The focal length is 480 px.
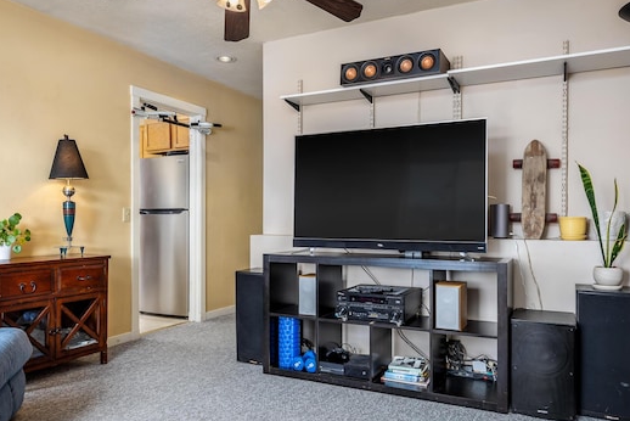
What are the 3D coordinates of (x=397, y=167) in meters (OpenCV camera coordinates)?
(0.52, -0.27, 3.03)

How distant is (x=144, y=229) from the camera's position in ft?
17.2

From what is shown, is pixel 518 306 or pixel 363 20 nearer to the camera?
pixel 518 306

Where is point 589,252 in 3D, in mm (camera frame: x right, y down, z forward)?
(1588, 245, 2792)

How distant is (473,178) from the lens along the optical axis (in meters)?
2.81

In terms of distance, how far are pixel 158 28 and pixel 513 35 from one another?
258cm

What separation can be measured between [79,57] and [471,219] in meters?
3.14

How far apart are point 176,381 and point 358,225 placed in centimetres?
153

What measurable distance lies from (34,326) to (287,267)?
1.67 meters

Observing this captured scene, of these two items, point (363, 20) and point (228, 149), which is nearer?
point (363, 20)

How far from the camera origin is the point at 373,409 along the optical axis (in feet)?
8.50

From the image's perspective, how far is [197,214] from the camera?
4904 mm

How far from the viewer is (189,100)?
4.75 metres

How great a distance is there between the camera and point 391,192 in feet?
9.95

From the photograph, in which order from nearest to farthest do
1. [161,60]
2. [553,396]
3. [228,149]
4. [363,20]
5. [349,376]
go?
[553,396], [349,376], [363,20], [161,60], [228,149]

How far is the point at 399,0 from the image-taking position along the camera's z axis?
10.7ft

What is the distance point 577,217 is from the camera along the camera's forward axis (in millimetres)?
2909

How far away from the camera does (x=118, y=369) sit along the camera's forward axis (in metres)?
3.24

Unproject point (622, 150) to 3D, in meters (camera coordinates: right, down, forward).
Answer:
(1.83, -0.36, 2.89)

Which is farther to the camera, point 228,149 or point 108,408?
point 228,149

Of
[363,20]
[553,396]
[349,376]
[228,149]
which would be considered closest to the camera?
[553,396]

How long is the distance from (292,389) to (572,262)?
1.83 m

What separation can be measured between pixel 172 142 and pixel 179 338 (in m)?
2.13
